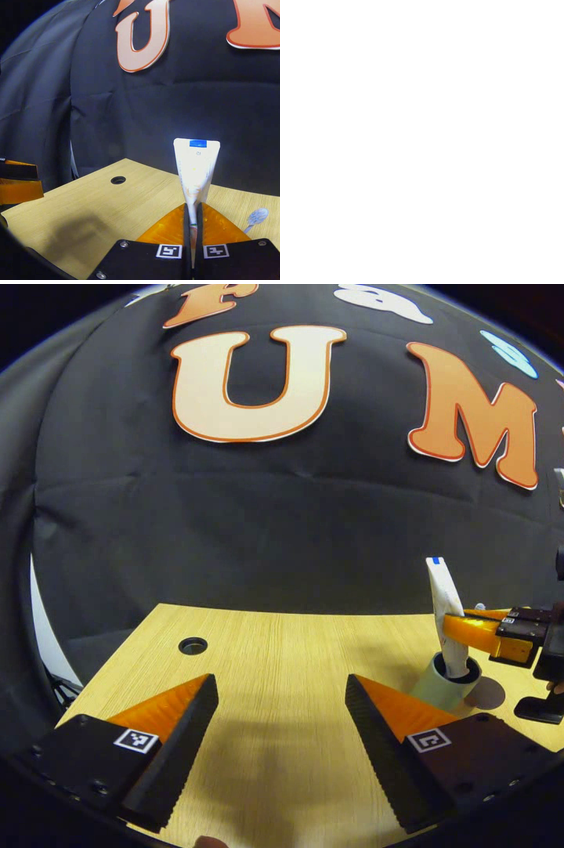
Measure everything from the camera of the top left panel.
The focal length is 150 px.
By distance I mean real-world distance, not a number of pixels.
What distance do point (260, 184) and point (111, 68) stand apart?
0.630m

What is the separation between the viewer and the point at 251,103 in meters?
0.219

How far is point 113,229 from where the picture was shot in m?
0.297

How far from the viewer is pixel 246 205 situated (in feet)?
0.882

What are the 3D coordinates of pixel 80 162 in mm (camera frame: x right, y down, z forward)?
(-319, 126, 720)

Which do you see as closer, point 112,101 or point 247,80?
point 247,80

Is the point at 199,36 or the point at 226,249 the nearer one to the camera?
the point at 226,249

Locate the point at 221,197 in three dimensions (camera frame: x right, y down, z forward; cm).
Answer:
(21.2, 18.5, 33.1)

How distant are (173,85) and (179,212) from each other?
317 mm

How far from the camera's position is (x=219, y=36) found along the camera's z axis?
19.7cm

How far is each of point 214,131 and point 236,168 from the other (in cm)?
12.6

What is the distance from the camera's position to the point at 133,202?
0.393 metres

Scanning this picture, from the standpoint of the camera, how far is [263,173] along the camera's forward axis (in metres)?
0.251

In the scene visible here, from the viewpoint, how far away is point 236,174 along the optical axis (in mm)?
314

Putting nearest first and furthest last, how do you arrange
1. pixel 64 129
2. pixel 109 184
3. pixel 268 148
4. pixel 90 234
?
pixel 268 148
pixel 90 234
pixel 109 184
pixel 64 129

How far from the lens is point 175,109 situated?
364 millimetres

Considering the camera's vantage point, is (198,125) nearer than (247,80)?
No

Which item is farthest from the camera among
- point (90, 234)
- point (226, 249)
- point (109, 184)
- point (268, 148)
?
point (109, 184)

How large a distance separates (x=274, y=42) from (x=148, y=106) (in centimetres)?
37.1

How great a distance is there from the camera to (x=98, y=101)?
571 millimetres

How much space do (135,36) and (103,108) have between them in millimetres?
329

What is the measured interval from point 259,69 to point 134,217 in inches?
18.34

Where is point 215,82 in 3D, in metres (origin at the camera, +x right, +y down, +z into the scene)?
(0.146, -0.139, 0.256)
